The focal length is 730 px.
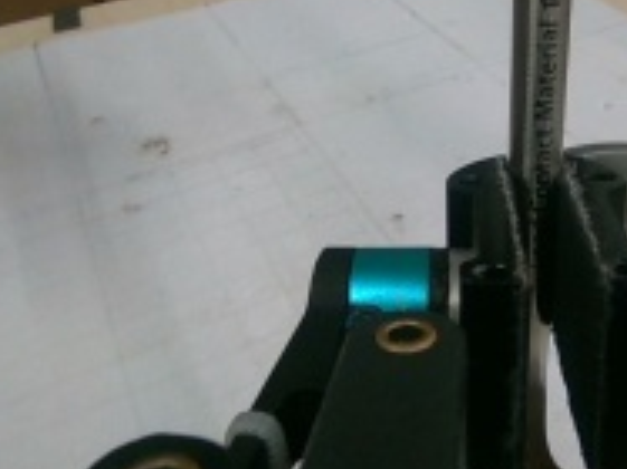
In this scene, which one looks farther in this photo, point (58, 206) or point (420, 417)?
point (58, 206)

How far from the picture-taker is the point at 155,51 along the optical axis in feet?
1.738

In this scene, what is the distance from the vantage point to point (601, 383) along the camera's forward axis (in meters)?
0.076

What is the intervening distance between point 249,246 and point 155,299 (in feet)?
0.158

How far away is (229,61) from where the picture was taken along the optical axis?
0.506 metres

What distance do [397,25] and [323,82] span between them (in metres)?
0.091

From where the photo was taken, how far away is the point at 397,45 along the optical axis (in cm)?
49.9

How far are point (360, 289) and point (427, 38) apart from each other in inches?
17.58

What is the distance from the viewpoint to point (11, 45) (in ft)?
1.976

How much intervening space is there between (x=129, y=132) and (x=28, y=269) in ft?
0.375

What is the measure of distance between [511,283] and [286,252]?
0.277m

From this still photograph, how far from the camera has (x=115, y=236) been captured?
1.248ft

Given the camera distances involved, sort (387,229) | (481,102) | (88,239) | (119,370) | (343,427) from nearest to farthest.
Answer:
(343,427), (119,370), (387,229), (88,239), (481,102)

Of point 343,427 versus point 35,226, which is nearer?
point 343,427

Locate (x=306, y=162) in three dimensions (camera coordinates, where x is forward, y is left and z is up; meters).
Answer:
(0.406, 0.002, 0.040)

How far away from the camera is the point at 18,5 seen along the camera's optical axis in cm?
142.4

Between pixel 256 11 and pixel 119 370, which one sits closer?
pixel 119 370

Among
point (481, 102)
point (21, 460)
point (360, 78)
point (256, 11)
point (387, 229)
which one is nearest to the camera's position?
point (21, 460)

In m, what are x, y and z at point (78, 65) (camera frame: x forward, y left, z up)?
(0.528, 0.155, 0.116)

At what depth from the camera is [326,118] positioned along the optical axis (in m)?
0.437

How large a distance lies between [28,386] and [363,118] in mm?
222

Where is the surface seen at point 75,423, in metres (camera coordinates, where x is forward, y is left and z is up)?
(0.297, 0.086, -0.070)

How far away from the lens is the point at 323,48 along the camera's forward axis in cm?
50.5
